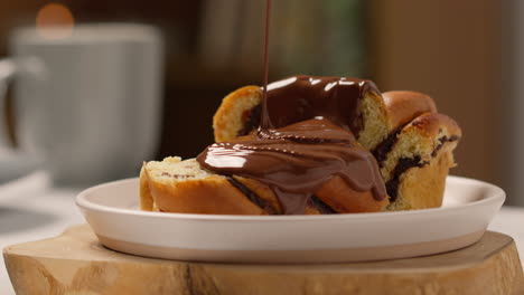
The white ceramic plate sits 532 millimeters from the camera.
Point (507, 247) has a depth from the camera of 579 millimeters.
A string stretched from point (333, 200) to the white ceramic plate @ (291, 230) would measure 54 millimeters.
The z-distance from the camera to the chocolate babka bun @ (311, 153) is 568 millimeters.
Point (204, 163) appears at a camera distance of 582 millimeters.
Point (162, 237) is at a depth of 548 millimeters.
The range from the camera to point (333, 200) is 580 millimeters.
